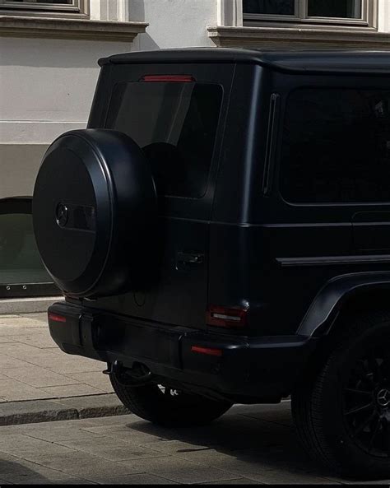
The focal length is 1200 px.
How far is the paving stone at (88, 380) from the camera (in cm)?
855.5
